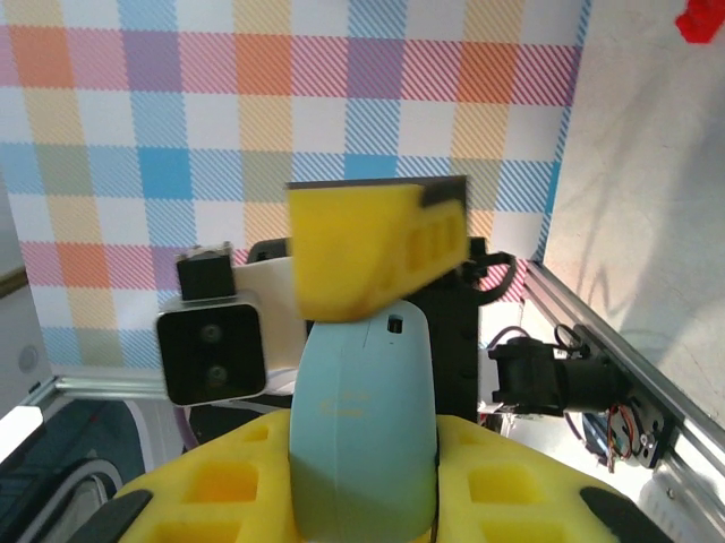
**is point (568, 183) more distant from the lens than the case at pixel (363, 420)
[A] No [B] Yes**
B

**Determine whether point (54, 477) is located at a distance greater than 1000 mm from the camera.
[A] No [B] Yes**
B

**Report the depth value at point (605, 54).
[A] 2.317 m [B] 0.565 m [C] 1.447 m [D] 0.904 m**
B

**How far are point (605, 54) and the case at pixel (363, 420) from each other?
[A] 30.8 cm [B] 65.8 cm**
B

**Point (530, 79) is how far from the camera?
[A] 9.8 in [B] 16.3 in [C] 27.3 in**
C

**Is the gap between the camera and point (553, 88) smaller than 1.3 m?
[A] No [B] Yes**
B

